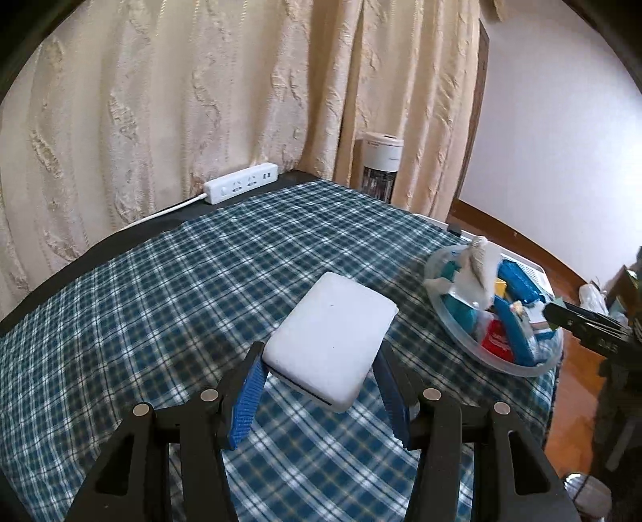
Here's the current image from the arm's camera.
### How far apart, point to point, are pixel 370,426 and pixel 148,108 in inches?
That's roughly 21.3 inches.

### how far away is pixel 370,426 from the camera in this shot
I need it in inches.
The depth is 6.9 inches.

### Depth comparison between pixel 148,108 and pixel 326,326: which is farther?
Pixel 148,108.

### Pixel 313,242 vs pixel 342,114: is the first one nearer the camera?
yes

### how far between pixel 313,242 and pixel 487,114
I need it in inches.
Best guess: 101.1 inches.

